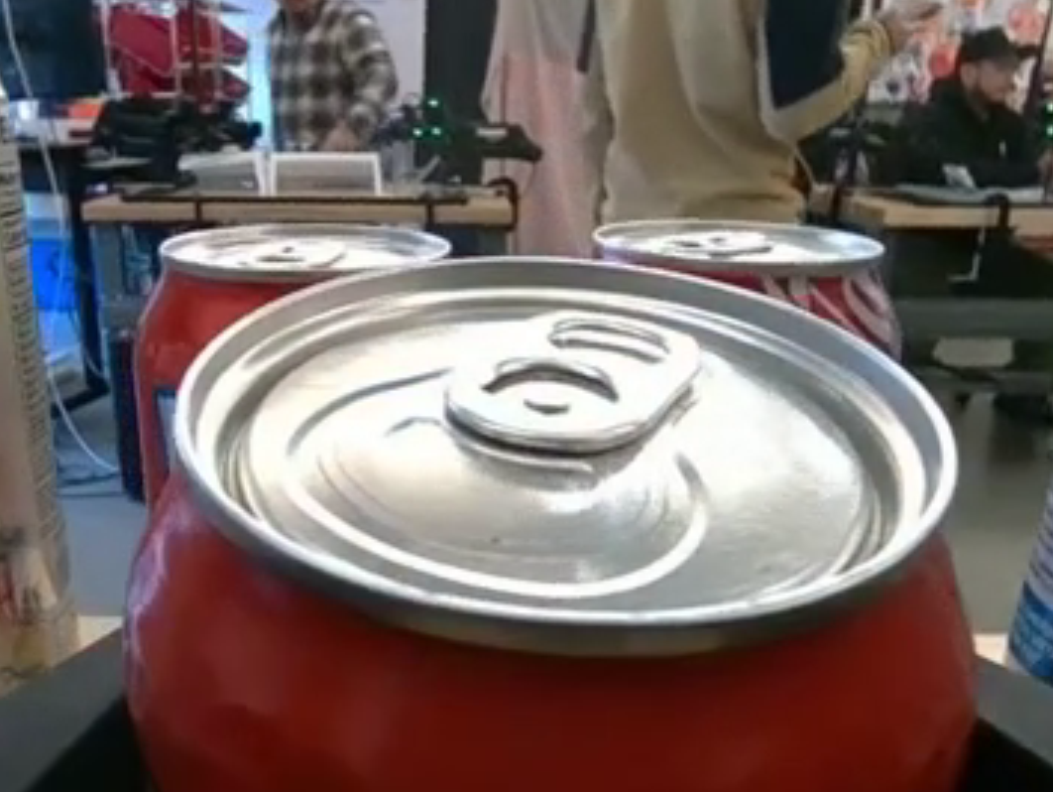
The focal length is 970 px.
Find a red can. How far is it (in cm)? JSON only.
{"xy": [554, 680], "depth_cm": 5.8}
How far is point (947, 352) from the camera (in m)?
3.48
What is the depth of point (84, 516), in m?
2.80
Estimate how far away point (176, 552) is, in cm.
7.2
